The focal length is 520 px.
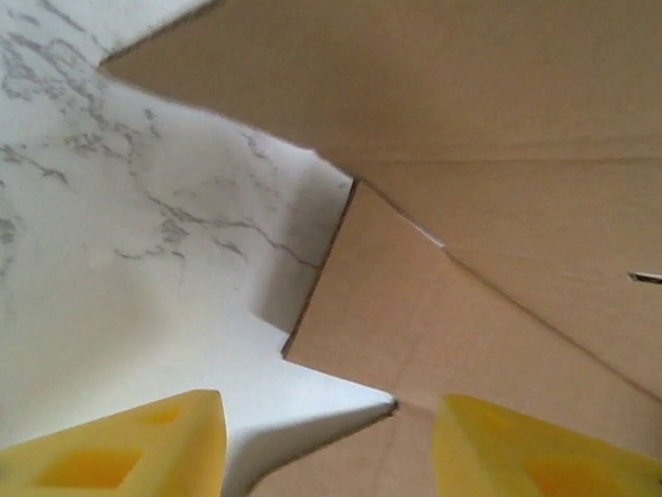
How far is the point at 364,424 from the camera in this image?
5.76 inches

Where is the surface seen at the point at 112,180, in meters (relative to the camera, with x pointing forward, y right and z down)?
(0.097, -0.041, -0.013)

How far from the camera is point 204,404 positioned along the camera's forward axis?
8.3 centimetres

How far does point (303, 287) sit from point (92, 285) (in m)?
0.049

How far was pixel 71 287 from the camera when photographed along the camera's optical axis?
9.4cm

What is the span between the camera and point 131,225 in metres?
0.100

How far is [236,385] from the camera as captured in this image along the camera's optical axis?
119mm

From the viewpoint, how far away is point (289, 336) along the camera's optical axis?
127 mm

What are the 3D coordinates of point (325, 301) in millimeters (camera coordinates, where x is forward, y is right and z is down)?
(132, -1, 14)

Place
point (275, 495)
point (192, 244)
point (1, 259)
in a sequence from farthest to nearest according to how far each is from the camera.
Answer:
point (275, 495) > point (192, 244) > point (1, 259)

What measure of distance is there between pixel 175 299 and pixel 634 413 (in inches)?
10.28

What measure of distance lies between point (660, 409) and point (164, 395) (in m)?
0.294

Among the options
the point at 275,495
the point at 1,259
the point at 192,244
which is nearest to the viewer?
the point at 1,259

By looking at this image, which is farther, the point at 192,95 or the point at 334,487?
the point at 334,487

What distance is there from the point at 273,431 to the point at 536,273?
3.14 inches

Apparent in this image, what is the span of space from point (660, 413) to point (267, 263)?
0.922ft

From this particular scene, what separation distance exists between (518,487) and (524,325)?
13.8cm

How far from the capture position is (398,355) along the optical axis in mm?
152

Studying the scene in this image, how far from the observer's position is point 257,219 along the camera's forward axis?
4.63 inches

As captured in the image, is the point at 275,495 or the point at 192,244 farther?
the point at 275,495

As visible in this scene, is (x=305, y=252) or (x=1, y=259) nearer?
(x=1, y=259)

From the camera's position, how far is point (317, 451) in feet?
0.446

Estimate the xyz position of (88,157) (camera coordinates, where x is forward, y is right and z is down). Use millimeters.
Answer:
(94, -44, -16)
